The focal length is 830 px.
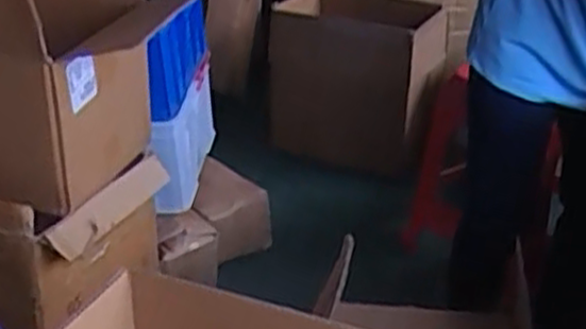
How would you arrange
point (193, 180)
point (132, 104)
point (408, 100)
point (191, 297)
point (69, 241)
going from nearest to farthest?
point (191, 297) < point (69, 241) < point (132, 104) < point (193, 180) < point (408, 100)

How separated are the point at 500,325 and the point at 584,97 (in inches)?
15.85

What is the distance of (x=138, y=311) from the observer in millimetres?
974

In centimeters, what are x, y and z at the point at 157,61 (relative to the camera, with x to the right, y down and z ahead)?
(-28.9, -22.2, 176.3)

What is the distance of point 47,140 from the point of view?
4.517ft

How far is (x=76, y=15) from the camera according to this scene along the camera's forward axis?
1550 millimetres

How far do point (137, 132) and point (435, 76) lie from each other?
0.89 m

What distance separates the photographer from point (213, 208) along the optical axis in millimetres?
2079

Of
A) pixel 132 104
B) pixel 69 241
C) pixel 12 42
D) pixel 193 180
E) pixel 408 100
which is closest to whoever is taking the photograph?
pixel 12 42

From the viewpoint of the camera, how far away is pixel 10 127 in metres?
1.36

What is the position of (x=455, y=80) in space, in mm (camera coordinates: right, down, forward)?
(408, -212, 2080)

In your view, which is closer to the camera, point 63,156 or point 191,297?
point 191,297

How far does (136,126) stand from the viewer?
5.447 ft

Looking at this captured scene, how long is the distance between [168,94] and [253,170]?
3.254 ft

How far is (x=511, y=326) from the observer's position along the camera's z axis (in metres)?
1.36

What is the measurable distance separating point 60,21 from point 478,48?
765 mm

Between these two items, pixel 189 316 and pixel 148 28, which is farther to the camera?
pixel 148 28

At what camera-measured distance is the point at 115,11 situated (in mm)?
1540

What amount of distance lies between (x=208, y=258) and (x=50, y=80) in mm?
713

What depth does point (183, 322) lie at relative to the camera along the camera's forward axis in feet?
3.12

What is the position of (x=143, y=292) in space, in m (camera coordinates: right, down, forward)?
(-0.173, 0.147, 0.956)

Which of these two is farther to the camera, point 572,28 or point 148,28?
point 148,28

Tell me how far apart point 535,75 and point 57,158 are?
0.80 meters
